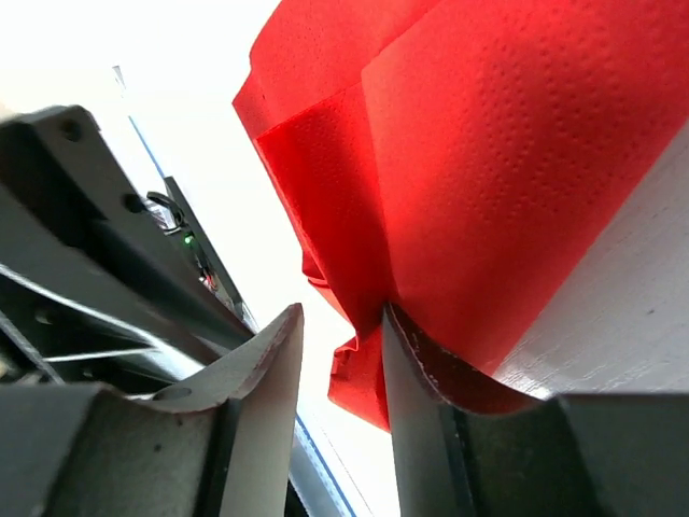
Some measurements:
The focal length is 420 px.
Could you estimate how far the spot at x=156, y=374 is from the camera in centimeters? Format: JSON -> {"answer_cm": 15.9}
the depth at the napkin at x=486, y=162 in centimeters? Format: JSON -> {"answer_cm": 9.2}
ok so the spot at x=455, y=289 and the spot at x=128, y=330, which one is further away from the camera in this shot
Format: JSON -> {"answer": "spot at x=128, y=330"}
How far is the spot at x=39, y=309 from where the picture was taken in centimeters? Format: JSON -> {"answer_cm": 14.7}
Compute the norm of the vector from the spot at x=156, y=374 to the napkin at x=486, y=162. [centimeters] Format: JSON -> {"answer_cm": 13.9}
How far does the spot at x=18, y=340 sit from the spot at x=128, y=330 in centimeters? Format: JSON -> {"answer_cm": 3.9}
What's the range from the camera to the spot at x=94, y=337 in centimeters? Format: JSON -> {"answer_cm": 15.4}
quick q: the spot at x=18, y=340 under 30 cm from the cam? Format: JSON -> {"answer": true}
